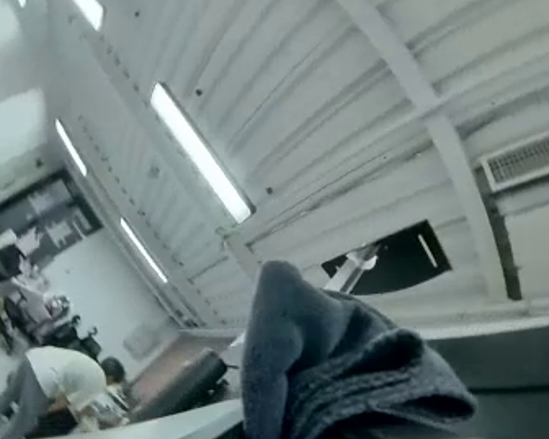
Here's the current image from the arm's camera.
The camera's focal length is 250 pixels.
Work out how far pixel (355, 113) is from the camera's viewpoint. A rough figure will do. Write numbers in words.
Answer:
One thousand three hundred ninety millimetres.
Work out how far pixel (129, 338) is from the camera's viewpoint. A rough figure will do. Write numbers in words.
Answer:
Four thousand two hundred fifty-four millimetres.
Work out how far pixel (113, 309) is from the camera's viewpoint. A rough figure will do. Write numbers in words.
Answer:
Four thousand three hundred three millimetres.
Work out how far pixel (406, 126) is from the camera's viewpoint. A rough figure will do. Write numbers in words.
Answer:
One thousand sixty-five millimetres.
